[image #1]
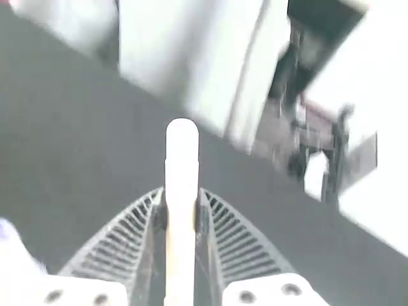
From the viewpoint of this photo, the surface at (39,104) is 42.0cm away.
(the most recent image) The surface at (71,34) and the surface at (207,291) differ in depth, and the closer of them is the surface at (207,291).
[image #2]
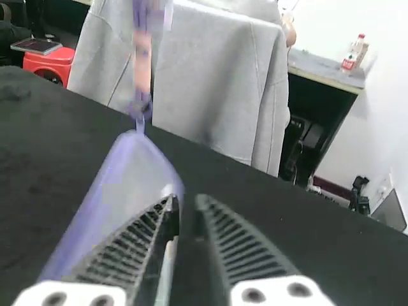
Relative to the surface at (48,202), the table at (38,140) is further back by 9.1cm.
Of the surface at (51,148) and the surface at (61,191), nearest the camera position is the surface at (61,191).
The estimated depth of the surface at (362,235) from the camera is 44.3cm.
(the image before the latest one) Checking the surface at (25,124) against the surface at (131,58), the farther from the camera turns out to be the surface at (131,58).
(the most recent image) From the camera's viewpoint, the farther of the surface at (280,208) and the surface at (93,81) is the surface at (93,81).
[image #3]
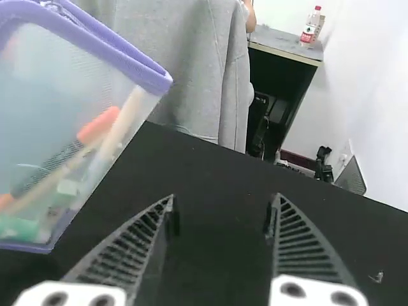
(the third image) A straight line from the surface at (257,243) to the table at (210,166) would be 15.0cm long.
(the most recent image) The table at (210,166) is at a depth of 47.1cm.
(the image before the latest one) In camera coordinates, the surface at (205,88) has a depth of 67.3cm.
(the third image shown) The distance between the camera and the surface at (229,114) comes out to 62.5cm.
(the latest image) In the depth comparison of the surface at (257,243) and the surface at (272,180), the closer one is the surface at (257,243).
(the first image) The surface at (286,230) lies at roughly 42.7cm from the camera.
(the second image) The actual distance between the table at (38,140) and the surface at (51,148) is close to 2.9cm.
